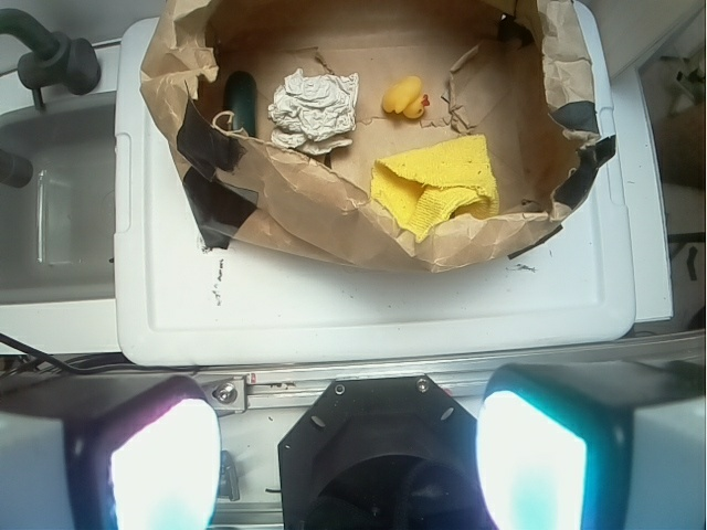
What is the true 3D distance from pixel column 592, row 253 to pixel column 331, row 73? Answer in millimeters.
The Euclidean distance from pixel column 592, row 253 to pixel column 331, row 73 measures 255 millimeters.
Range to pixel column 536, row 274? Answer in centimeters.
Relative to the camera, pixel column 536, row 274 sits at a depth of 28.0 centimeters.
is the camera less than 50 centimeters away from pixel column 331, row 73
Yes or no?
Yes.
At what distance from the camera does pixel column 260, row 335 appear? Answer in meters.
Pixel column 260, row 335 appears at a camera distance of 0.288 meters.
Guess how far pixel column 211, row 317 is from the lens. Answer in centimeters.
The estimated depth of pixel column 211, row 317 from the camera is 29.0 centimeters.
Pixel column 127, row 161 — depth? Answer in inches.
The distance between the lens and pixel column 127, row 161 is 11.7 inches.
